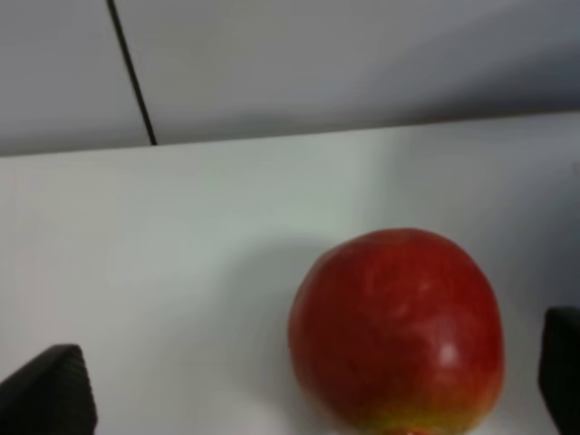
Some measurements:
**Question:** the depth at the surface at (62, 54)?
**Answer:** The camera is 9.6 inches from the surface at (62, 54).

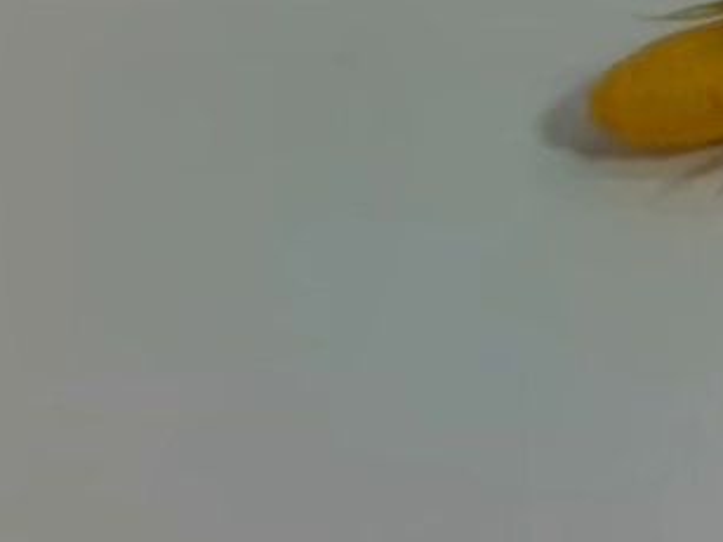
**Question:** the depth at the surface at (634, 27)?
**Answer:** The camera is 18.4 inches from the surface at (634, 27).

